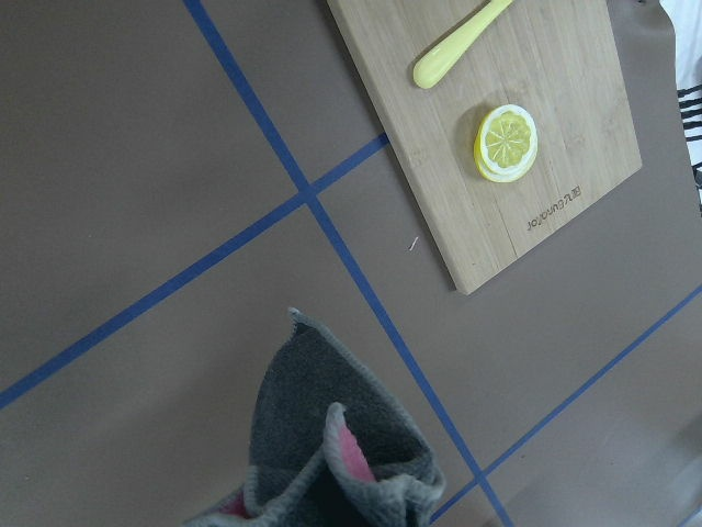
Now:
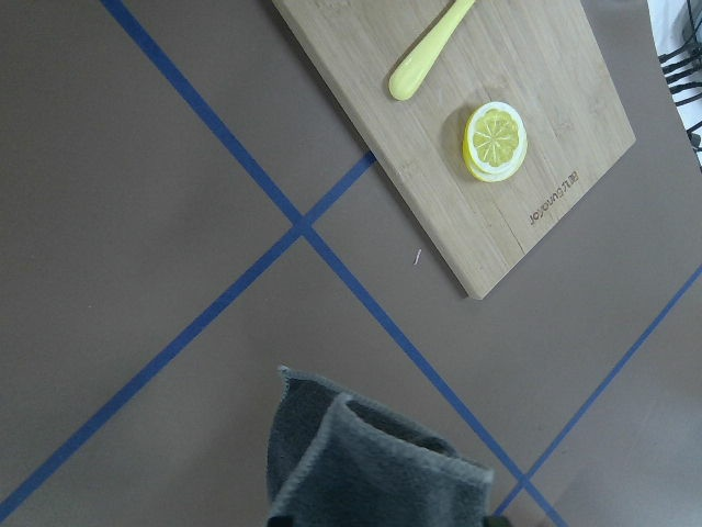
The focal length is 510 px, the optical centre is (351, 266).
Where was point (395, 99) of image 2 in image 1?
[417, 86]
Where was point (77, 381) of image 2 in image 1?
[67, 307]
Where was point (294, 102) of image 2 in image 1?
[319, 72]
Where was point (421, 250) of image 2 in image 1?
[418, 238]
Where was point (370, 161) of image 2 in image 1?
[382, 143]
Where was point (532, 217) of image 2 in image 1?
[530, 224]
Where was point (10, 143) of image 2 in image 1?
[38, 64]
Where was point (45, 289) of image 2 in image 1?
[50, 212]
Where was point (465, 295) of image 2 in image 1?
[453, 288]
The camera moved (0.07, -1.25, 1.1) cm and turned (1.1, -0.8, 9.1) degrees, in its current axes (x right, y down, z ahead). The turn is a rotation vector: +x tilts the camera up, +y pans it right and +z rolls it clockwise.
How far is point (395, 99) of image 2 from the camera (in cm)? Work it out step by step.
In image 1: (417, 86)
Lens distortion: small
With the camera's turn undone = (417, 86) rotated by (-1.1, 0.8, -9.1) degrees = (395, 88)
Shift in y = 88 − 99 = -11 px
Pixels from centre = 88 − 266 = -178 px
Depth = (focal length × move down − pixels from centre × move ahead) / shift = (510 × (-1.25) − (-178) × 1.1) / (-11) = (-637.5 − (-195.8)) / (-11) = -441.7 / (-11) = 40.2 cm
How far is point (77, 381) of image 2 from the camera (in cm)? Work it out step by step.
In image 1: (67, 307)
Lens distortion: small
With the camera's turn undone = (67, 307) rotated by (-1.1, 0.8, -9.1) degrees = (86, 360)
Shift in y = 360 − 381 = -21 px
Pixels from centre = 360 − 266 = 94 px
Depth = (focal length × move down − pixels from centre × move ahead) / shift = (510 × (-1.25) − 94 × 1.1) / (-21) = (-637.5 − 103.4) / (-21) = -740.9 / (-21) = 35.3 cm
